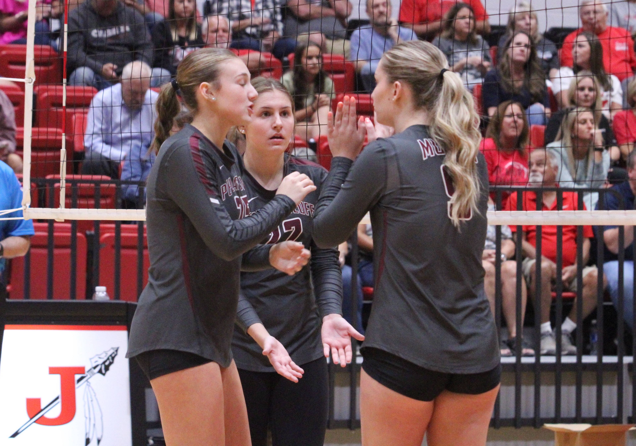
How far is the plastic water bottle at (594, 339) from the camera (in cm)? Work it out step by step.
Edge pixels: (594, 319), (593, 355)
True size: about 25.3 cm
Apparent size = sqrt((594 - 593)^2 + (355 - 319)^2) = 36 px
Focal length: about 1440 px
Depth = focal length * true size / apparent size = 1440 * 25.3 / 36 = 1012.0 cm
